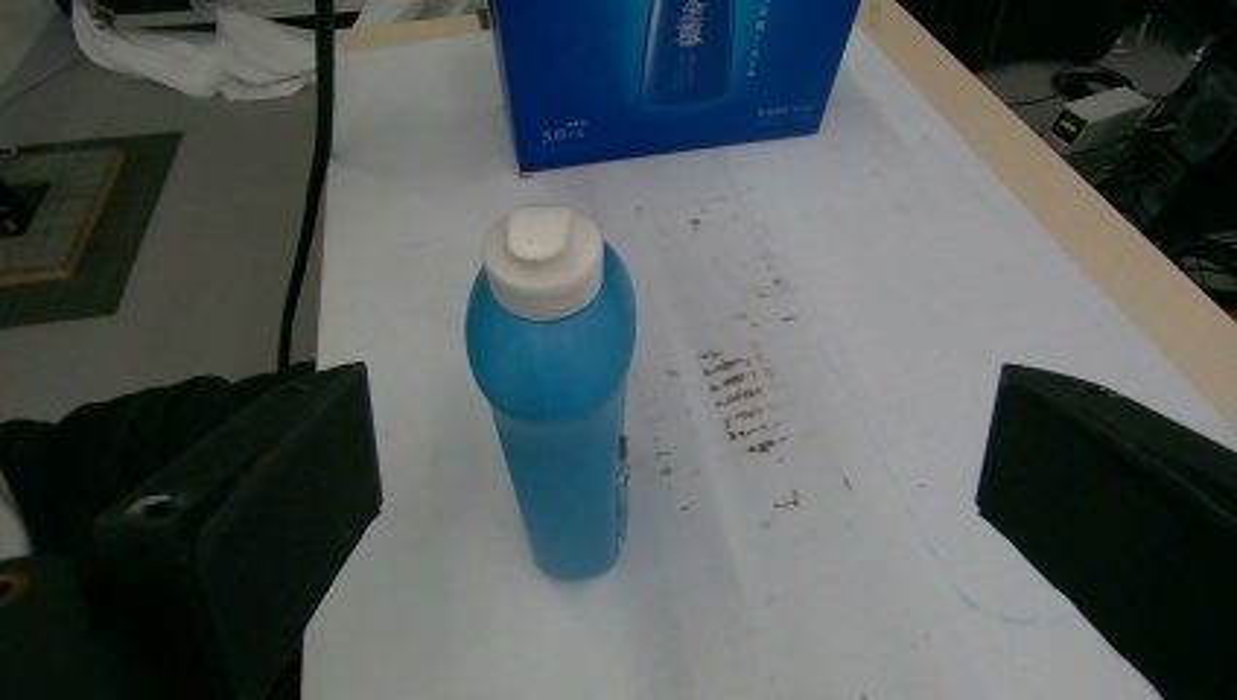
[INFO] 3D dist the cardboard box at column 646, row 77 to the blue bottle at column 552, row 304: 32.5 centimeters
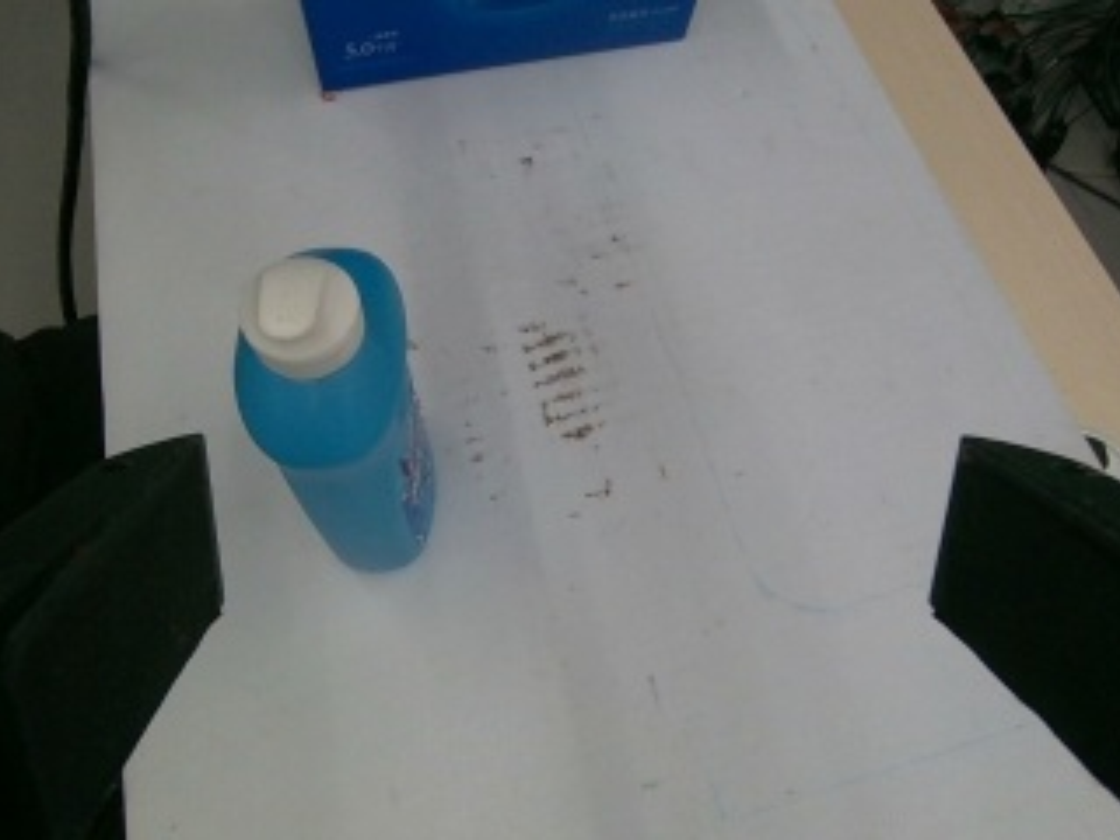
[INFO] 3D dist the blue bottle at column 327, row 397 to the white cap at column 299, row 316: 3.0 centimeters
